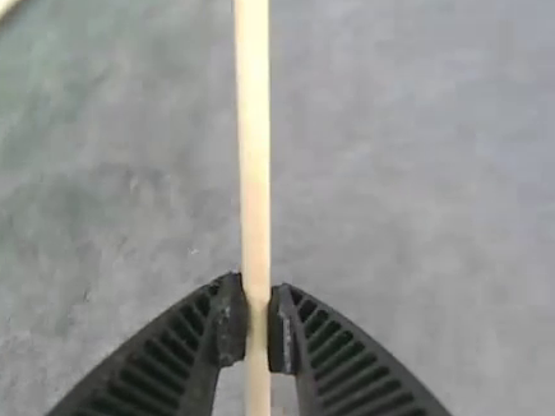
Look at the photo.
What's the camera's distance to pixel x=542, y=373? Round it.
31 centimeters.

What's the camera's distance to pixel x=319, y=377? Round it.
10 centimeters.

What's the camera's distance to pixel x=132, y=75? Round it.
21 centimeters.

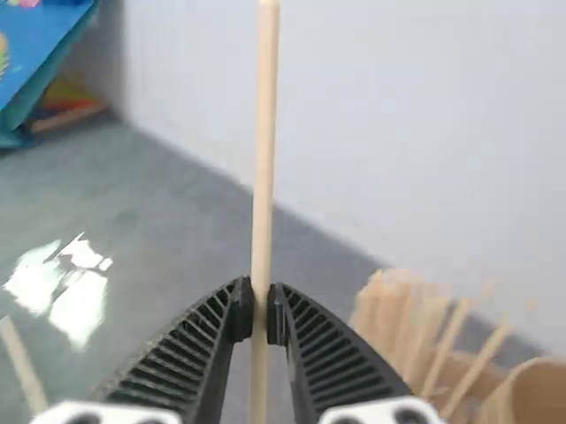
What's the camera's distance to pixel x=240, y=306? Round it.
11 centimeters.

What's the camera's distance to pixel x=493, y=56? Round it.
32 centimeters.

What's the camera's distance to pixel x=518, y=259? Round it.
39 centimeters.

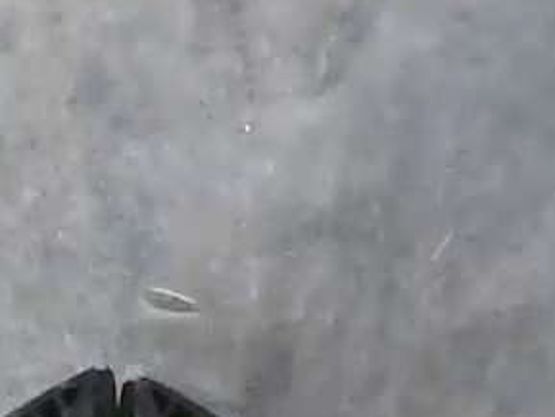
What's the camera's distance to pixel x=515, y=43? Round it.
15 centimeters.

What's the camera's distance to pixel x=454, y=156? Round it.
14 centimeters.

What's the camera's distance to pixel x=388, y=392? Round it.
14 centimeters.

